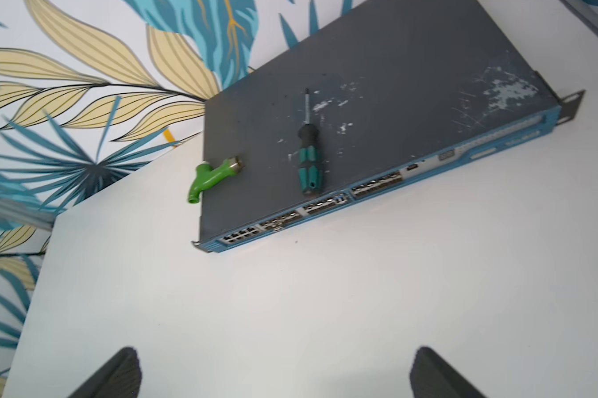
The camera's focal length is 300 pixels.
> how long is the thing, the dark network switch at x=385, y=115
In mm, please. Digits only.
440
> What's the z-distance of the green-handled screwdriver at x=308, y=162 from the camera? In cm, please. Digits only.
36.4
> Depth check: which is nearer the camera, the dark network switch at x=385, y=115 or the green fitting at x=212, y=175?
dark network switch
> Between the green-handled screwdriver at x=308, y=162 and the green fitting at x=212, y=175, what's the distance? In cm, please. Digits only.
17.0
